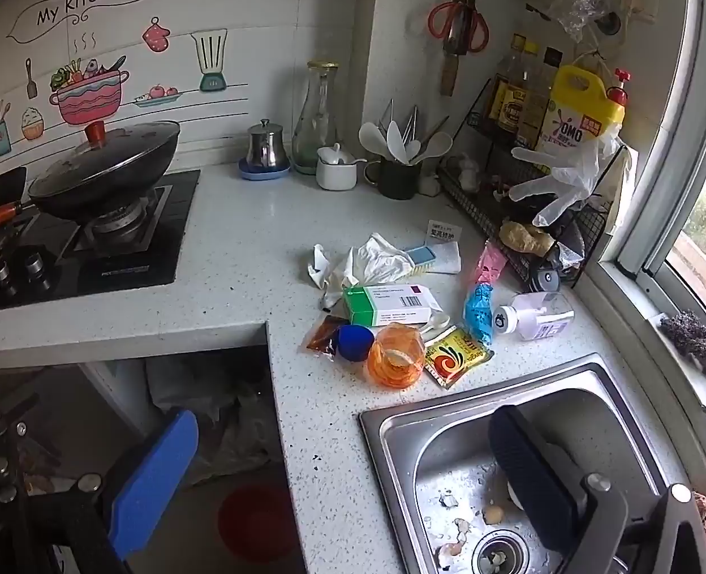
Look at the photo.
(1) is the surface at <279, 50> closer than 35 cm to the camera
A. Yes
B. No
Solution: B
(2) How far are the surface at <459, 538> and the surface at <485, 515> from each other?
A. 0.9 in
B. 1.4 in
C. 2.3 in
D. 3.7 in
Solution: C
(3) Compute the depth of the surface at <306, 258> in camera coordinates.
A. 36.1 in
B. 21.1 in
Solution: B
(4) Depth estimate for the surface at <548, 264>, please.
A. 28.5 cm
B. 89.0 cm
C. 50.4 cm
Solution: C
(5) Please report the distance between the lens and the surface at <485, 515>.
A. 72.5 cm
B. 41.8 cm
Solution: B
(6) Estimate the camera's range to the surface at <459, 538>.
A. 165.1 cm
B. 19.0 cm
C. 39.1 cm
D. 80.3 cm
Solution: C
